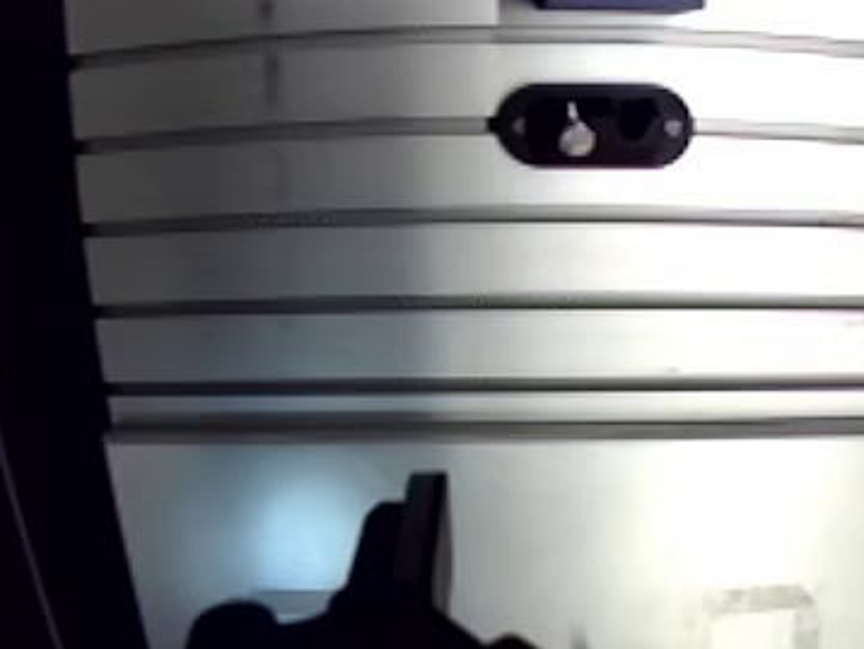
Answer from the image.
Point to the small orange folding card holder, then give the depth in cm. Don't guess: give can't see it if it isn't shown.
can't see it
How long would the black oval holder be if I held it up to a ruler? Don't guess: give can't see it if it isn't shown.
Roughly 10.9 cm at its longest.
